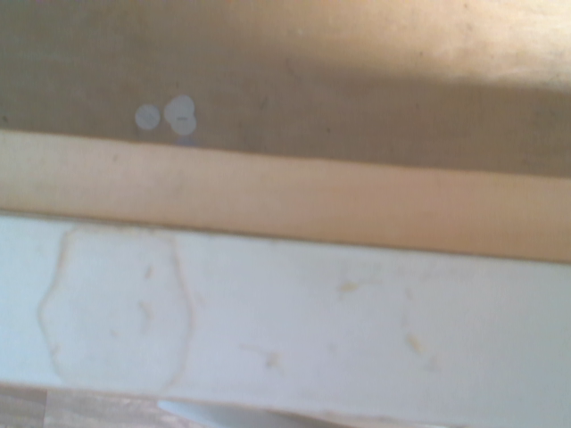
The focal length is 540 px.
point [101, 406] depth value - 89.9 centimetres
lens-to-point [116, 409] distance - 89.8 centimetres
distance point [116, 409] to point [101, 406] - 2.6 centimetres
